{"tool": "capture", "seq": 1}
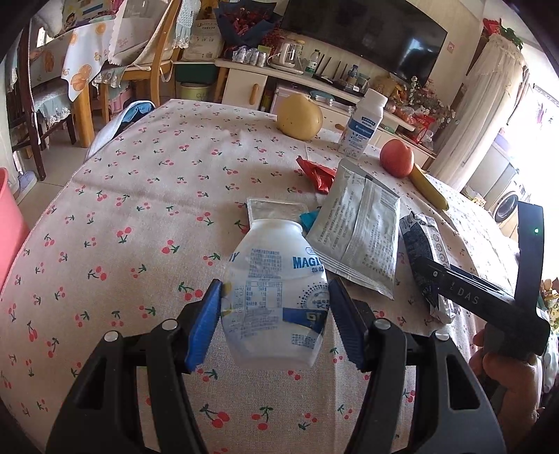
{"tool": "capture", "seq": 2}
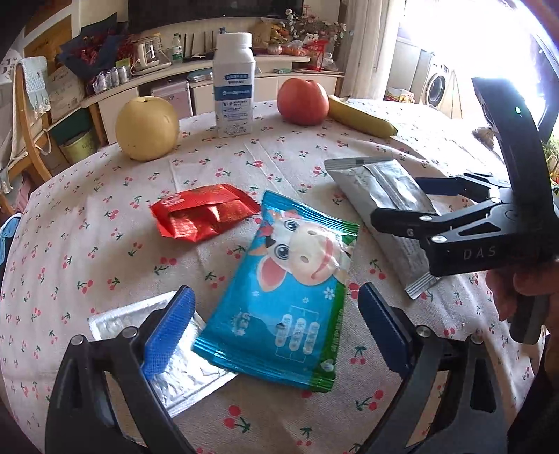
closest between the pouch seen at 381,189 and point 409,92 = the pouch seen at 381,189
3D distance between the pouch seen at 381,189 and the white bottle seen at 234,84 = 7.6 inches
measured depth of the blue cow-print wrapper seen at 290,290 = 4.4 inches
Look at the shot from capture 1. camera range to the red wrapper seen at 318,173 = 10.0 inches
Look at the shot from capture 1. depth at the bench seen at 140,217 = 6.5 inches
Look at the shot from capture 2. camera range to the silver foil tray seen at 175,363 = 3.5 inches
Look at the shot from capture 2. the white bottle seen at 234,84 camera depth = 7.9 inches
